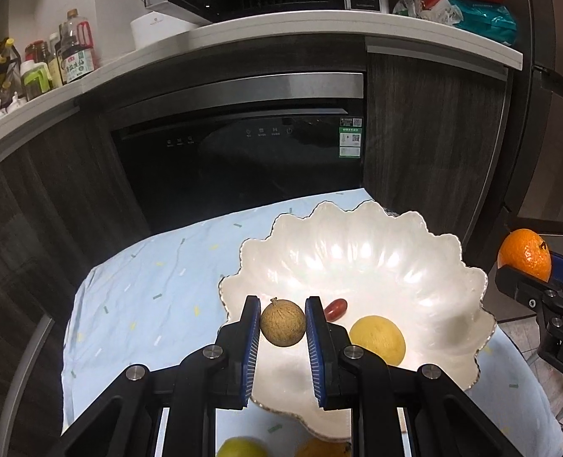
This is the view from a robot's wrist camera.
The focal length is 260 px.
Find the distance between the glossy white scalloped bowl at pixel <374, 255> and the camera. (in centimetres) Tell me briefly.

The glossy white scalloped bowl at pixel <374, 255> is at a depth of 32.7 centimetres.

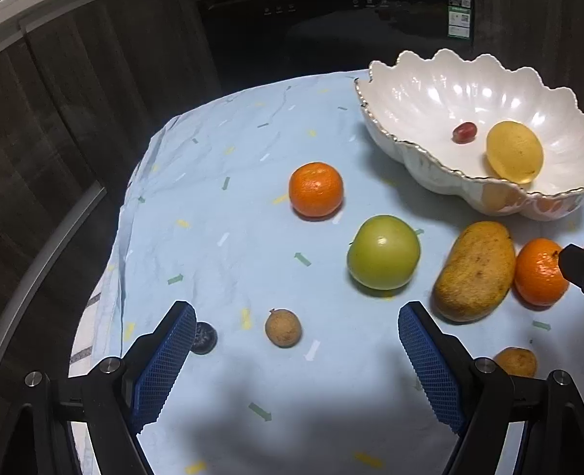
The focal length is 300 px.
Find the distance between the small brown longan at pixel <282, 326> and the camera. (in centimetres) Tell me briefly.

The small brown longan at pixel <282, 326> is at a depth of 17.1 centimetres.

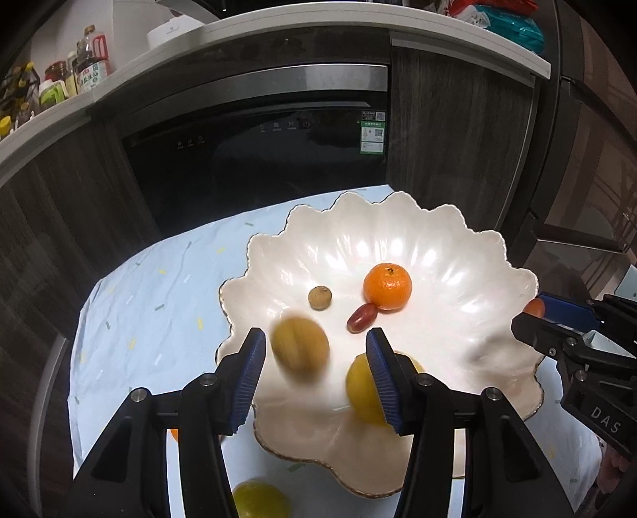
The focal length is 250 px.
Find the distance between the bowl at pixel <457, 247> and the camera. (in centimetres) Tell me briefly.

The bowl at pixel <457, 247> is at a depth of 24.0 centimetres.

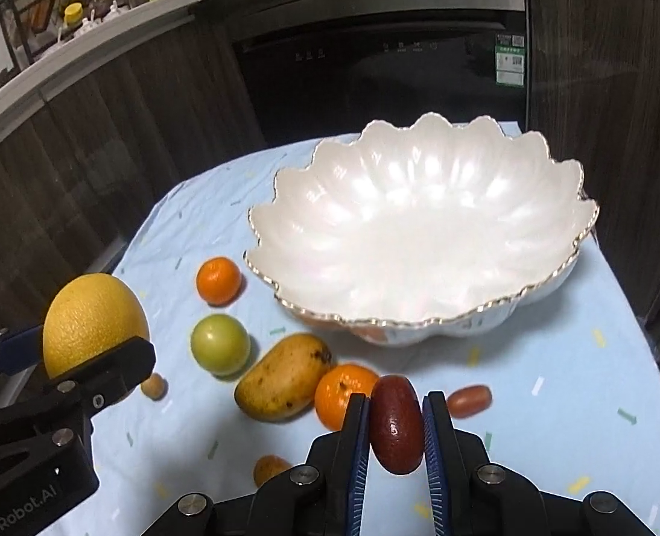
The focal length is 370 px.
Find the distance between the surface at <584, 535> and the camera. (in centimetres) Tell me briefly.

The surface at <584, 535> is at a depth of 4.3 centimetres.

